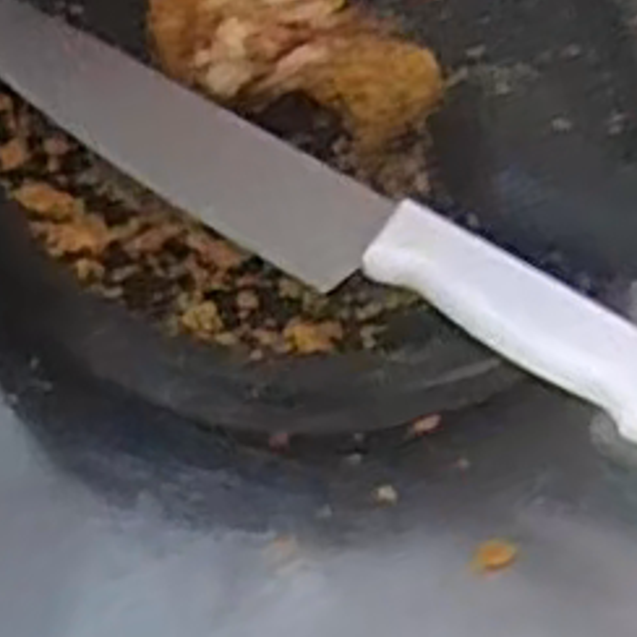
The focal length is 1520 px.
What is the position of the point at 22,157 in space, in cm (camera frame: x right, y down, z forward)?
(-11.5, -6.2, 59.6)

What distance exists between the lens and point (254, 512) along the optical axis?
1.857 feet

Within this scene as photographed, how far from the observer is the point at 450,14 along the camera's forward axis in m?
0.659

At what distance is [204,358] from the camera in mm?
538

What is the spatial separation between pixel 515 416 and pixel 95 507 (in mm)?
169

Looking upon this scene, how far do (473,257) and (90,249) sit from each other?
0.142 metres

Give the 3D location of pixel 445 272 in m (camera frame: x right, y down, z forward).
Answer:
(0.045, -0.016, 0.540)

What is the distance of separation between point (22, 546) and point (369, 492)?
13.1 centimetres

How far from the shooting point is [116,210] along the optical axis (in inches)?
23.33

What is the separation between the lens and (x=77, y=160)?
1.969 ft

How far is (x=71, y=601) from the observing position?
0.542 metres

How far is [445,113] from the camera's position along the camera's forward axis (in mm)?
567

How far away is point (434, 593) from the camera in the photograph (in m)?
0.550

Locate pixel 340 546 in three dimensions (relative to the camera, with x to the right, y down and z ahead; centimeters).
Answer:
(0.8, 8.5, 56.1)

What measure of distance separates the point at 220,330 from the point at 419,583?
118mm

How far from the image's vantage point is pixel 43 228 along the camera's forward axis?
0.568 meters
